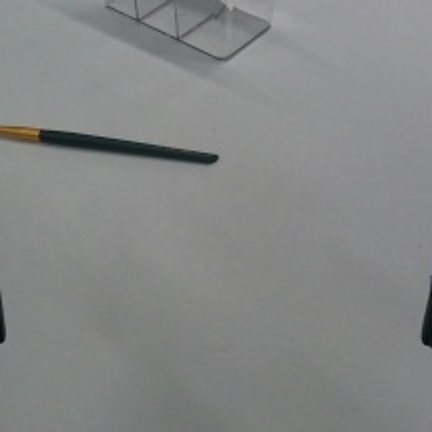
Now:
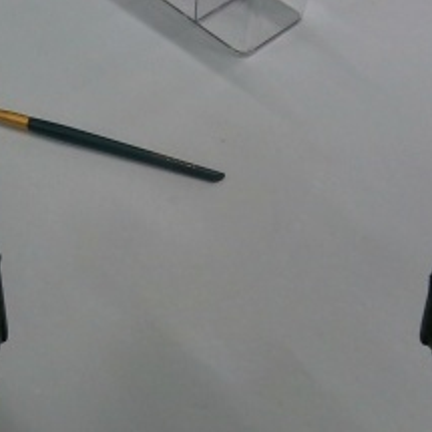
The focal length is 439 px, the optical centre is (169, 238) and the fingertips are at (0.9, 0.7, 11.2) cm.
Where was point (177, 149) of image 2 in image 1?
[173, 139]
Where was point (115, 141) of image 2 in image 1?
[116, 140]
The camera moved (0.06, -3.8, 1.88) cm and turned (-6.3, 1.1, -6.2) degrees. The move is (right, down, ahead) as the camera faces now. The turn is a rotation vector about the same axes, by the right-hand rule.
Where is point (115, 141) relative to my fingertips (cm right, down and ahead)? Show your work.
In image 1: (116, 140)
Lens distortion: small
Without the rotation = (116, 140) rotated by (6.3, -1.1, 6.2) degrees = (120, 82)
Disparity in y = 82 − 141 = -59 px
Pixels from centre = 82 − 238 = -156 px
Depth = (focal length × move down − pixels from centre × move ahead) / disparity = (439 × (-3.8) − (-156) × 1.88) / (-59) = (-1668.2 − (-293.28)) / (-59) = -1374.92 / (-59) = 23.3 cm
Right of the camera = (x − centre x) × depth / focal length = (115 − 169) × 23.3 / 439 = -2.9 cm
Down from the camera = (y − centre y) × depth / focal length = (141 − 238) × 23.3 / 439 = -5.1 cm
Offset = (right, down, depth) − fingertips = (-2.9, -5.1, 23.3) − (0.9, 0.7, 11.2) = (-3.8, -5.8, 12.1) cm
Would closing now pinch that exact spot? no
